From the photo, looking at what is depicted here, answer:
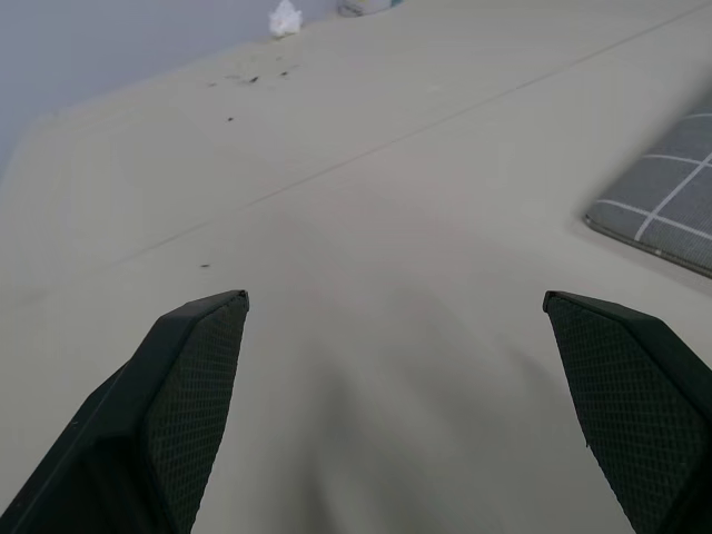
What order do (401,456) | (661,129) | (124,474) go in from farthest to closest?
(661,129) > (401,456) > (124,474)

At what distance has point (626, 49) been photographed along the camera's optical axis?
0.323m

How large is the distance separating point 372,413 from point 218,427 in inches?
2.86

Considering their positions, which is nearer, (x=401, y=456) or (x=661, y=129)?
(x=401, y=456)

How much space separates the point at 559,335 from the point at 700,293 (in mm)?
102

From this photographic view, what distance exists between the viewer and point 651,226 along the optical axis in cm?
18.3

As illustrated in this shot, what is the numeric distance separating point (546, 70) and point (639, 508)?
335 mm

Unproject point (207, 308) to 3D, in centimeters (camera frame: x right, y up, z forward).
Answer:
(-2.7, -0.7, 8.0)

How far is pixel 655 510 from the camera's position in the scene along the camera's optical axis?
0.212ft

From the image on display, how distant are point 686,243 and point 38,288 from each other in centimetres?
33.4

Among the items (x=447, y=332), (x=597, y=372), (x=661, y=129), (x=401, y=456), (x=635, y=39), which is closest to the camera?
(x=597, y=372)

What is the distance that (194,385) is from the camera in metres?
0.071

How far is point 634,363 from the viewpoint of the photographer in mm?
70

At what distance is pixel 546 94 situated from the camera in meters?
0.300

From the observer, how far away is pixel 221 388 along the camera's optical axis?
0.083 m

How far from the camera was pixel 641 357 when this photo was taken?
0.225 feet

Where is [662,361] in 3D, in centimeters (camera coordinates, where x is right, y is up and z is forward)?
(4.6, -1.4, 6.5)

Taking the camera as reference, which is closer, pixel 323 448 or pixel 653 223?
pixel 323 448

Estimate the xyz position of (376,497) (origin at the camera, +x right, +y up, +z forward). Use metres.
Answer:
(0.006, -0.065, 0.125)

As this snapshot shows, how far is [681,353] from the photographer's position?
0.218ft

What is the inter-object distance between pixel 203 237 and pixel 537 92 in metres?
0.245

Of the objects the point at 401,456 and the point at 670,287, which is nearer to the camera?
the point at 401,456

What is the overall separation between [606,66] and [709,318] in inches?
9.24
